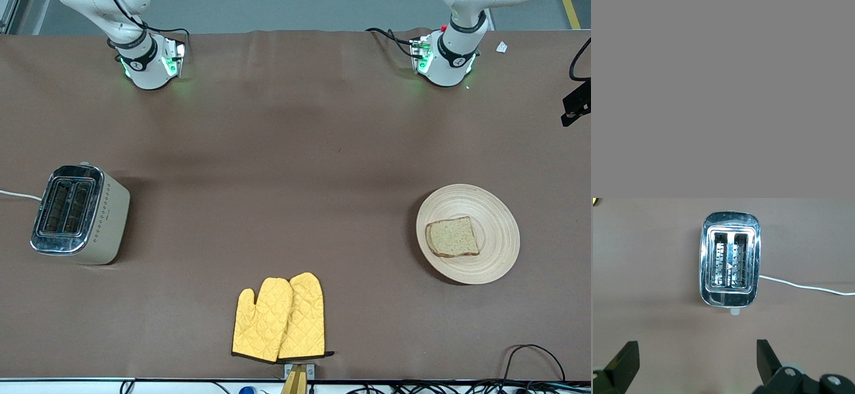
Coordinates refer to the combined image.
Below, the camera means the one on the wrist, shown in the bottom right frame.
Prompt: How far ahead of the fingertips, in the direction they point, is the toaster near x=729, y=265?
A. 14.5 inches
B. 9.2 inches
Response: A

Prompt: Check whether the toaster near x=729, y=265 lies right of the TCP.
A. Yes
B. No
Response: A

